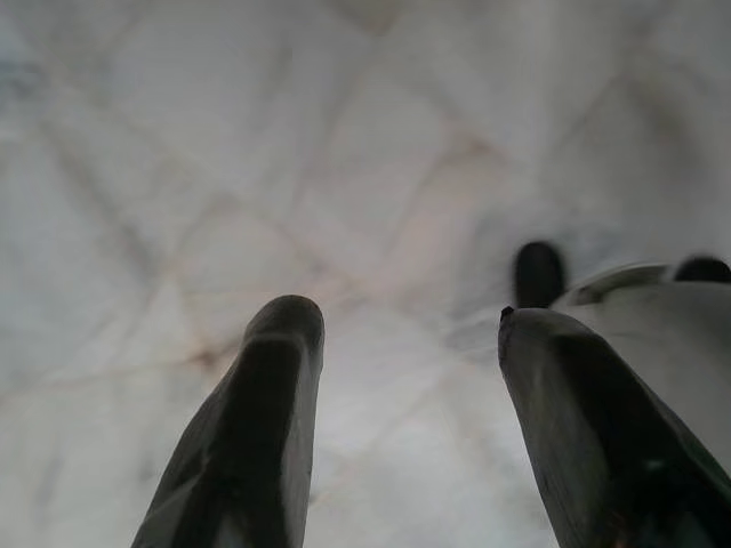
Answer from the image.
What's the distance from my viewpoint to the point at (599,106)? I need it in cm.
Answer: About 61.0 centimetres.
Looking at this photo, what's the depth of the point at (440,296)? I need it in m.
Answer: About 0.649 metres.
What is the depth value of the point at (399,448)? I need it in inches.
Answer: About 26.6 inches.
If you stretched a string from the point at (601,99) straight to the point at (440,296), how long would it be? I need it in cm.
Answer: About 33.2 centimetres.
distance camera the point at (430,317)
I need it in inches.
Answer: About 25.7 inches.
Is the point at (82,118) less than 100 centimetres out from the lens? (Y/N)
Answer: Y.
